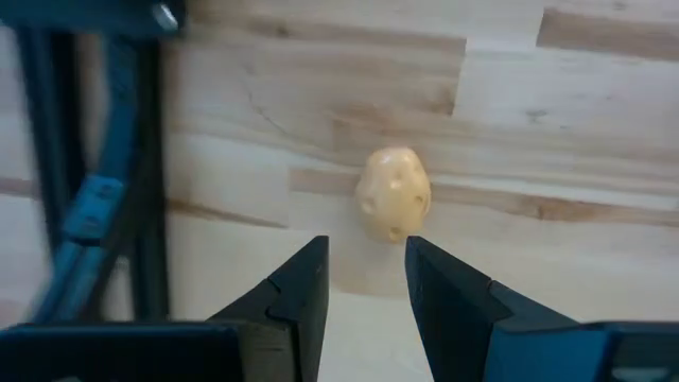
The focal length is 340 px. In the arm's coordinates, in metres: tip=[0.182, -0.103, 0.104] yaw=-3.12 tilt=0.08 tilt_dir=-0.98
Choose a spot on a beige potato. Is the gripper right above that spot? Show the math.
Beige potato: at (393, 193)
Spot straight below the gripper: (367, 183)
Offset right in the picture ≈ 0.014 m
Offset up in the picture ≈ -0.004 m
Picture right, in the arm's axes = (cos(yaw), sin(yaw)) = (cos(-3.12), sin(-3.12)) = (-1.000, -0.022)
Picture up, in the arm's axes = (-sin(yaw), cos(yaw)) = (0.022, -1.000)
Move = offset right × picture right + offset up × picture up = 0.014 × (-1.000, -0.022) + (-0.004) × (0.022, -1.000) = (-0.014, 0.004) m
New position = tip + move = (0.182, -0.103) + (-0.014, 0.004) = (0.168, -0.099) m
Length of the move = √((-0.014)² + 0.004²) = 0.015 m
Lined up (within 0.02 m)? 0.015 < 0.02, so yes
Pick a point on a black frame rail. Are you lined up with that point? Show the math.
Black frame rail: at (66, 117)
Spot straight below the gripper: (367, 183)
Offset right in the picture ≈ -0.184 m
Offset up in the picture ≈ 0.037 m
Picture right, in the arm's axes = (cos(yaw), sin(yaw)) = (cos(-3.12), sin(-3.12)) = (-1.000, -0.022)
Picture up, in the arm's axes = (-sin(yaw), cos(yaw)) = (0.022, -1.000)
Move = offset right × picture right + offset up × picture up = -0.184 × (-1.000, -0.022) + 0.037 × (0.022, -1.000) = (0.185, -0.033) m
New position = tip + move = (0.182, -0.103) + (0.185, -0.033) = (0.367, -0.136) m
Length of the move = √(0.185² + (-0.033)²) = 0.188 m
Lined up (within 0.02 m)? 0.188 ≥ 0.02, so no
